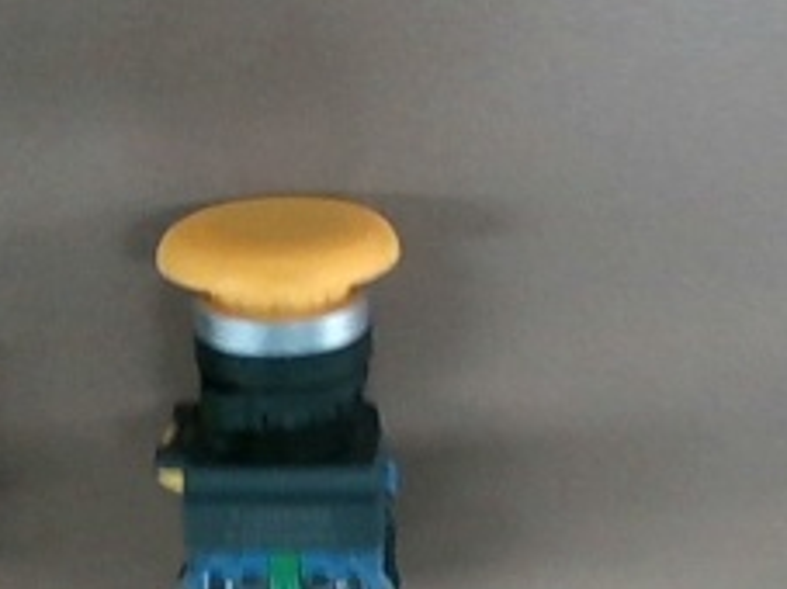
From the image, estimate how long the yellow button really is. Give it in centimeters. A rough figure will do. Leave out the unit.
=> 4
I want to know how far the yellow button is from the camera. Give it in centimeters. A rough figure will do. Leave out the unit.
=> 22
